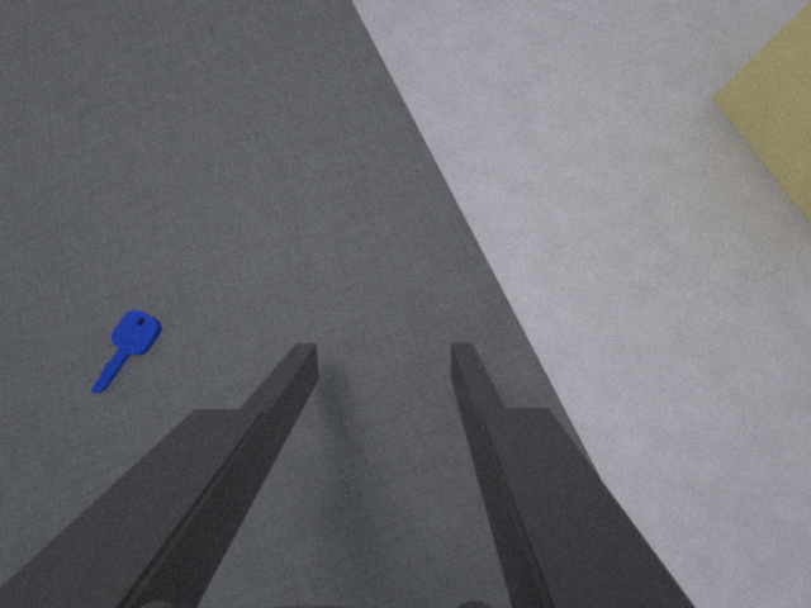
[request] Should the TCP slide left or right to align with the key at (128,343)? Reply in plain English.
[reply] The lateral correction needed for the key at (128,343) is to the left.
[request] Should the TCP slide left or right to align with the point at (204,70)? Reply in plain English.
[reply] The lateral correction needed for the point at (204,70) is to the left.
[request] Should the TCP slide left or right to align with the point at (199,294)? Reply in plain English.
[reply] The lateral correction needed for the point at (199,294) is to the left.
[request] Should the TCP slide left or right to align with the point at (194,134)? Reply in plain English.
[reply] The lateral correction needed for the point at (194,134) is to the left.
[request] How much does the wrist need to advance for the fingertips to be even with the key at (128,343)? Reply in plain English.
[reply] For the fingertips to be even with the key at (128,343), the arm must advance 18 mm.
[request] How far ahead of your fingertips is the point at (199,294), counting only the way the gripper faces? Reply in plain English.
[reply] Depth-wise, along the approach, the point at (199,294) lies in front of the fingers by 33 mm.
